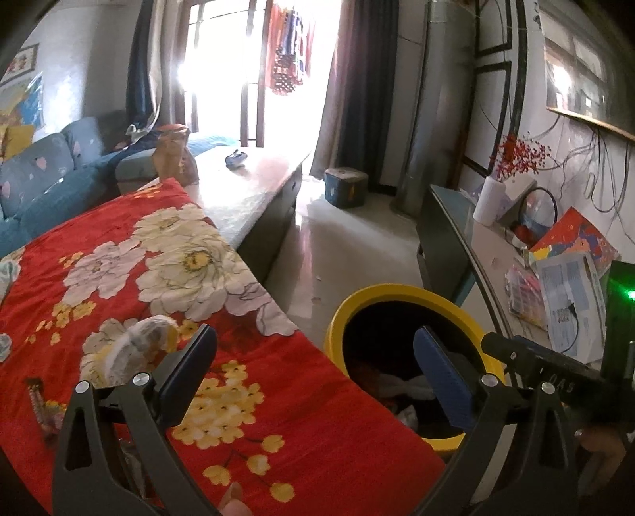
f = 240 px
The depth of the spot at pixel 251,189 is 36 inches.
Between the spot at pixel 360,429 and the spot at pixel 470,372, the greater distance from the camera belongs to the spot at pixel 360,429.
From where the picture was taken, the spot at pixel 343,188 is about 68 inches away.
